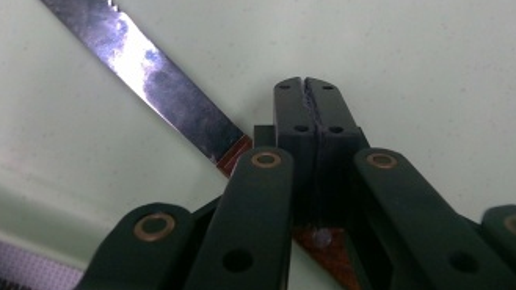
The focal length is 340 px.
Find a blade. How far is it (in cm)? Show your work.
Pixel: (104, 29)
Edge pixels: (99, 58), (133, 24)
Span in pixels = √((133 − 99)² + (58 − 24)²) = 48 px
Real span ≈ 1.5 cm
Depth = focal length × real span ÷ span in pixels = 340 × 1.5 ÷ 48 = 10.6 cm
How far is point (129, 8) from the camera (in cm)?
10.5
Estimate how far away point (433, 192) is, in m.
0.07
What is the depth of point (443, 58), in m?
0.12
